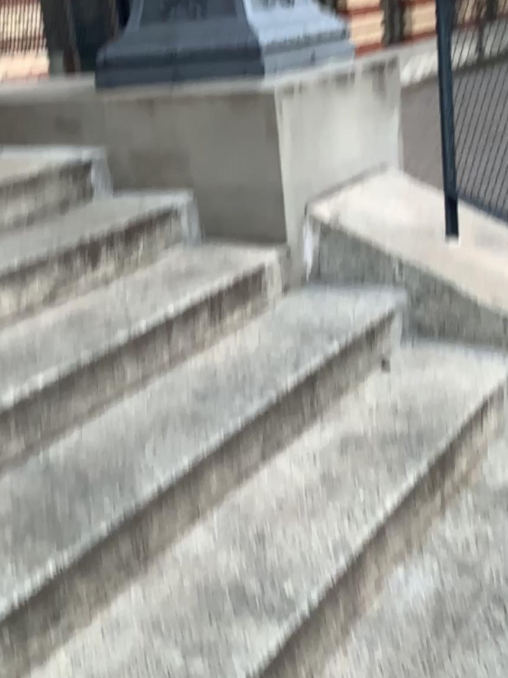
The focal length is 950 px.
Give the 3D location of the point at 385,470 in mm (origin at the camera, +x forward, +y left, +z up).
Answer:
(2014, -274, -274)

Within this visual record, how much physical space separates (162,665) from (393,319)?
1.26 metres

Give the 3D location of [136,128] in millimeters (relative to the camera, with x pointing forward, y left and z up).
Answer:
(2851, 359, 640)

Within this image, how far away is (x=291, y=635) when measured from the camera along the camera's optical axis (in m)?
1.62

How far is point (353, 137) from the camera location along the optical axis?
9.88 feet

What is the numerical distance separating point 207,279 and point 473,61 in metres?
0.99

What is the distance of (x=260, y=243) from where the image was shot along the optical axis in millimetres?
2729

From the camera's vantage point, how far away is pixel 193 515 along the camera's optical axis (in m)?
1.86

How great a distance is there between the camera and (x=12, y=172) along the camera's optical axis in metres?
2.66

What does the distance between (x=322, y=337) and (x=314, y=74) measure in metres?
0.86

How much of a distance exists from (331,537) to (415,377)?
0.79 m

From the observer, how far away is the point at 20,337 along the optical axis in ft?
6.89

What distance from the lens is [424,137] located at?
314 centimetres

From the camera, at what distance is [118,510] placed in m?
1.72

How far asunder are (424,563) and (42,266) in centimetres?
119

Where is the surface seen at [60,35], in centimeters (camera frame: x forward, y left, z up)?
(339, 71, 111)

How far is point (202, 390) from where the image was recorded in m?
2.12
